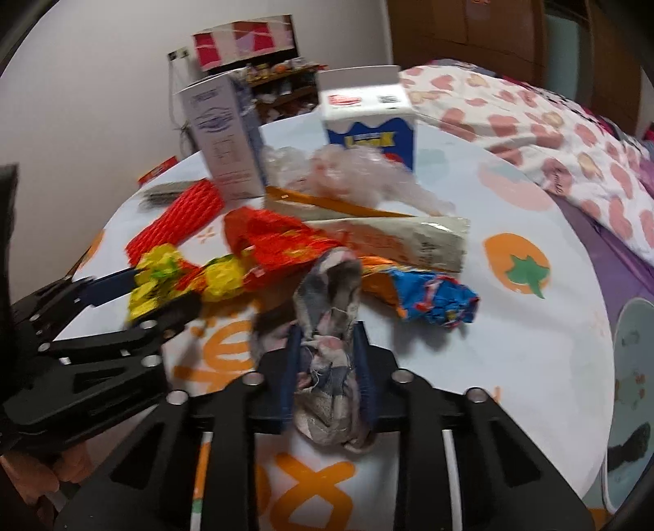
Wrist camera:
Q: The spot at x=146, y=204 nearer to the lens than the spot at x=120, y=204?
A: Yes.
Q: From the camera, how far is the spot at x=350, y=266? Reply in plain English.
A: About 116 millimeters.
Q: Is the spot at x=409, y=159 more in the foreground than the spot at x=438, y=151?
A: Yes.
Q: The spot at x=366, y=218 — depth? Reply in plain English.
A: 155 millimeters, roughly.
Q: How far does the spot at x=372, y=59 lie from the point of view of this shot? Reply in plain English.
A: I'd estimate 2633 millimeters.
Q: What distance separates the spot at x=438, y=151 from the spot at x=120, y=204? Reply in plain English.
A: Estimated: 2102 millimeters.
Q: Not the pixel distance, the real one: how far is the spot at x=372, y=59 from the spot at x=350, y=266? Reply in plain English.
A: Straight line: 3964 millimeters.
